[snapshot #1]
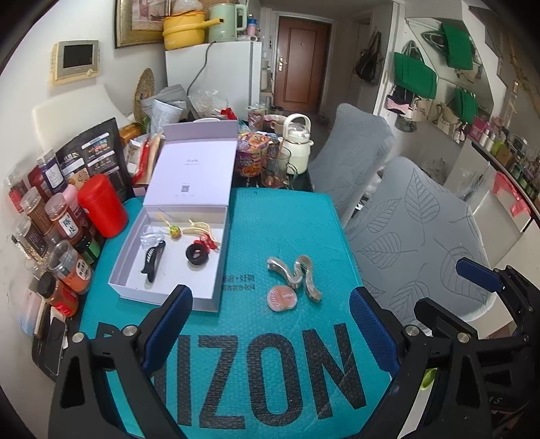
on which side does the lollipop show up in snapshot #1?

Left.

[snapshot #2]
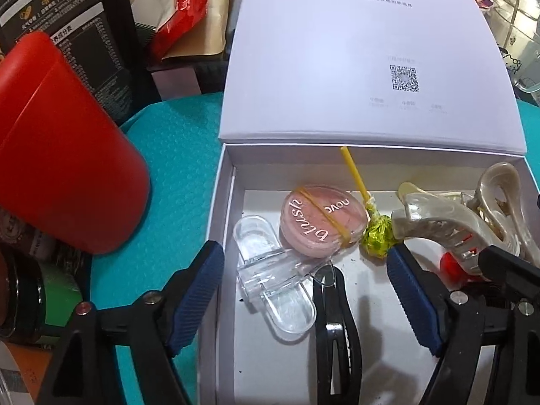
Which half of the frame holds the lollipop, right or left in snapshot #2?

Right.

